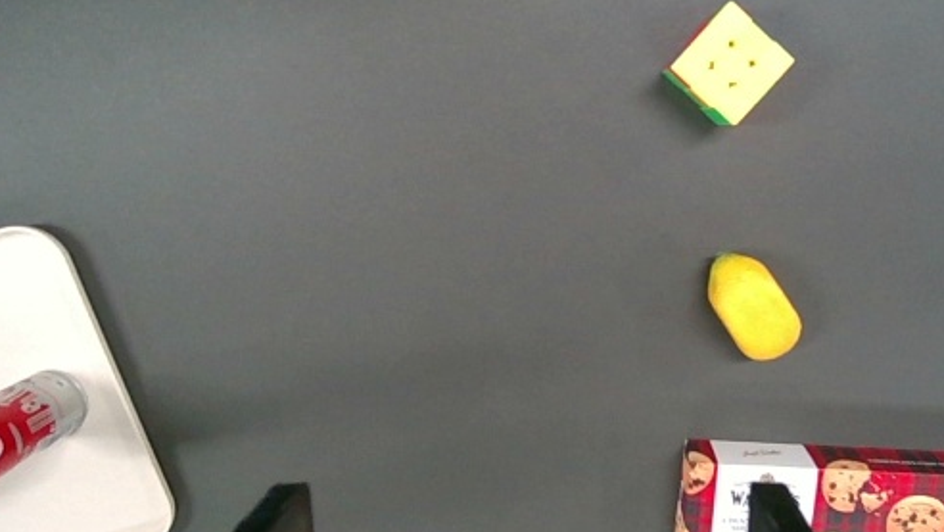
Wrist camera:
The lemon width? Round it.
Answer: 2 inches
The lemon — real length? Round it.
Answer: 3 inches
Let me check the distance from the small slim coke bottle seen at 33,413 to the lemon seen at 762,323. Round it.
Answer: 20 inches
